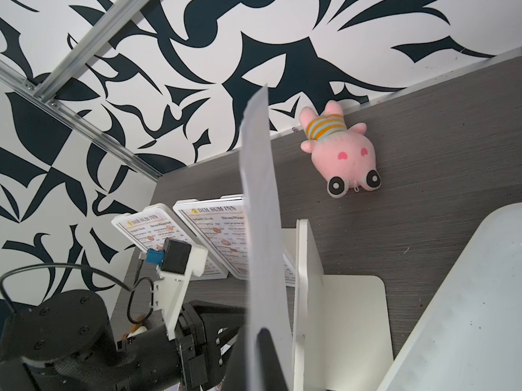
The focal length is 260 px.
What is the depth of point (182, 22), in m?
0.538
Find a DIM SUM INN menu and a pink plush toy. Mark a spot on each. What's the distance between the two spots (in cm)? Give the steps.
DIM SUM INN menu: pixel (150, 225), depth ≈ 51.1 cm
Pink plush toy: pixel (341, 149), depth ≈ 46.0 cm
Difference in the image plane ≈ 37.9 cm
Depth difference = 51.1 − 46.0 = 5.1 cm
Distance = √(difference in the image plane² + depth difference²) = √(37.9² + 5.1²) = 38.2 cm
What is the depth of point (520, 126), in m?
0.400
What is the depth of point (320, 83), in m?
0.600
